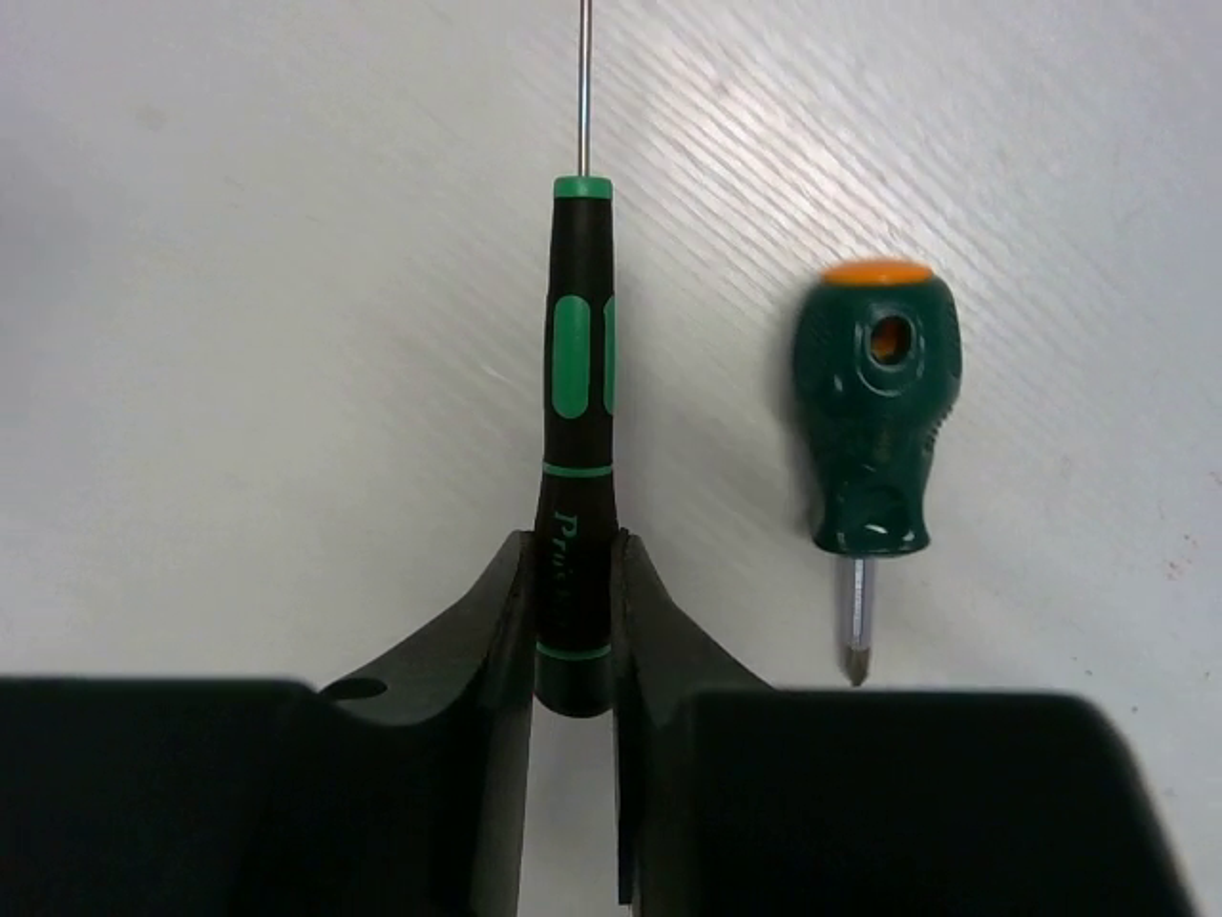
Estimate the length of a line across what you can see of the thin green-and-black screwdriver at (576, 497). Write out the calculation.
Physical span ≈ 12.7 cm
Endpoints: (576, 130), (576, 715)
Apparent span = 715 - 130 = 585 px
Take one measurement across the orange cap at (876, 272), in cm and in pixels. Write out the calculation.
Physical span ≈ 2.0 cm
Endpoints: (825, 272), (932, 272)
Apparent span = 932 - 825 = 107 px
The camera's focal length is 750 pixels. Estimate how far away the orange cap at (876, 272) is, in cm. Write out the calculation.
Depth = focal length · physical span / apparent span = 750 · 2.0 / 107 = 14.0 cm
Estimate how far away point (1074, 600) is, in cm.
17.5
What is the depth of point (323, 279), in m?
0.184
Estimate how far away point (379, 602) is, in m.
0.199
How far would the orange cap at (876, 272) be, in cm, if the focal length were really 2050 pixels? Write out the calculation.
Depth = focal length · physical span / apparent span = 2050 · 2.0 / 107 = 38.3 cm
